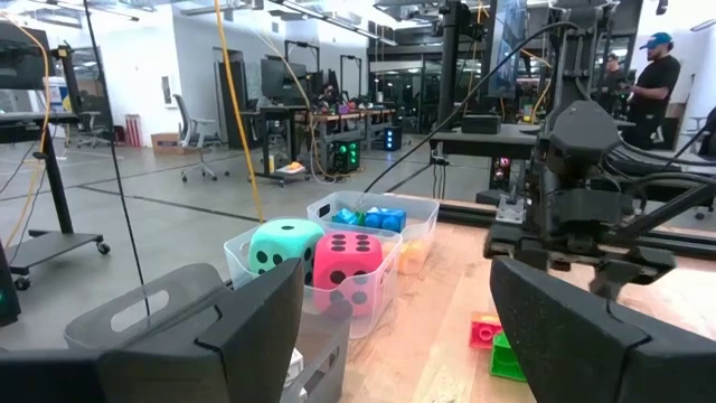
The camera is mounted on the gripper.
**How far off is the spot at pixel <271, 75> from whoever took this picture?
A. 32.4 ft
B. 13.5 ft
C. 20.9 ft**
B

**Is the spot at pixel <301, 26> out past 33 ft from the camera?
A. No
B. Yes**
A

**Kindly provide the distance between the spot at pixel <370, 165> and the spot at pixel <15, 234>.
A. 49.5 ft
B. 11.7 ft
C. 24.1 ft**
B

